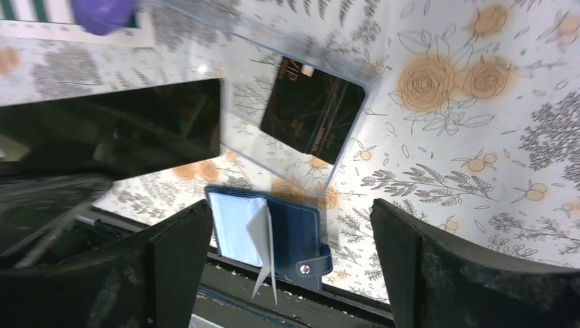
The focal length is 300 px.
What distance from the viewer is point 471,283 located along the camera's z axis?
0.065 meters

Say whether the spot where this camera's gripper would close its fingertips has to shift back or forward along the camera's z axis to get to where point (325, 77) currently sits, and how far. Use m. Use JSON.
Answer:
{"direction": "forward", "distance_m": 0.107}

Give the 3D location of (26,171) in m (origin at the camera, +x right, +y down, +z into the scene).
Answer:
(-0.113, 0.002, 0.124)

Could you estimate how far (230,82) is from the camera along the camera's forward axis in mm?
302

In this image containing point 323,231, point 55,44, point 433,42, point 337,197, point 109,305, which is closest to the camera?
point 109,305

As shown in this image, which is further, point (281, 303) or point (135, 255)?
point (281, 303)

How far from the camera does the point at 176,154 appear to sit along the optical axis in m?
0.158

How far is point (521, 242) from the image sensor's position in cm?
24.6

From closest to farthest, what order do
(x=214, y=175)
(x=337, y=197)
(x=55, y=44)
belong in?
1. (x=337, y=197)
2. (x=214, y=175)
3. (x=55, y=44)

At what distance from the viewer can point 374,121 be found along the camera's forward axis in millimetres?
259

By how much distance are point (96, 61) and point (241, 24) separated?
0.221 metres

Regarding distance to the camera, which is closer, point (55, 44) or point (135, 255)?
point (135, 255)

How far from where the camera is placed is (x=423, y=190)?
0.263 m

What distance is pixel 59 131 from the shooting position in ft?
0.418

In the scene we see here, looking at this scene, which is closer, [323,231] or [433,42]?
[433,42]

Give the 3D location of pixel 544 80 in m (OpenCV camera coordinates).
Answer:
(0.174, -0.060, 0.202)

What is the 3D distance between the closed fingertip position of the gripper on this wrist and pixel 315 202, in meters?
0.168

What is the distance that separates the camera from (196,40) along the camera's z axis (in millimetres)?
300

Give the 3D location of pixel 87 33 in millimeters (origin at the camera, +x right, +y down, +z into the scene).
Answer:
(-251, -163, 357)

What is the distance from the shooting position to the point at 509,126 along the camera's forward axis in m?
0.220

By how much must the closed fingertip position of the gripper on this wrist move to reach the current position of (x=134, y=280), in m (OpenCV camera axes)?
(-0.041, 0.011, -0.072)

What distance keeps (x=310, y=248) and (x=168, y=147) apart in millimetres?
199

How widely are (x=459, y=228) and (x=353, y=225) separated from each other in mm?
97

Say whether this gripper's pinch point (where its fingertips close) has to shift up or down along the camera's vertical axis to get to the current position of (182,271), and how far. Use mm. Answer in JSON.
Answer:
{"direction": "down", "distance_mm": 20}

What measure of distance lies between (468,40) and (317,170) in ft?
0.539

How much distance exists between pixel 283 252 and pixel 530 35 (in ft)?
0.940

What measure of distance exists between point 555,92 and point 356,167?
153mm
